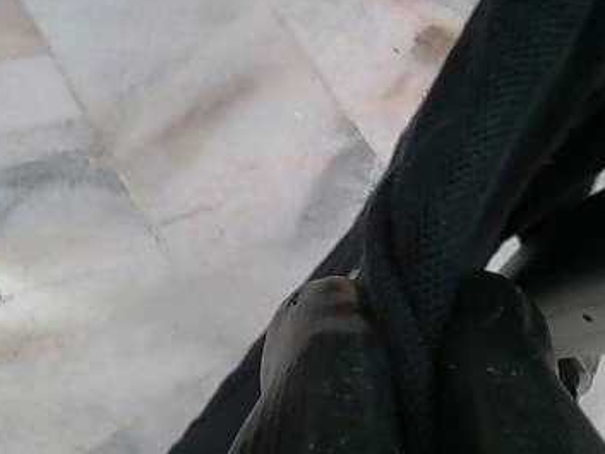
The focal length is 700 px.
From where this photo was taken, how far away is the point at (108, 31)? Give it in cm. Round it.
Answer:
approximately 98cm
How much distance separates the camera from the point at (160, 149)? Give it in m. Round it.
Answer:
approximately 0.90m
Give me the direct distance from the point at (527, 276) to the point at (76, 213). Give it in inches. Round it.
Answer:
approximately 24in
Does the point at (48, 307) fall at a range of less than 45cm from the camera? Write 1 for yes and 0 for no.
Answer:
0
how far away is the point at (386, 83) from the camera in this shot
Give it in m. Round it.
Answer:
approximately 1.00m
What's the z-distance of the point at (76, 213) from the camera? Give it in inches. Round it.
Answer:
approximately 33in
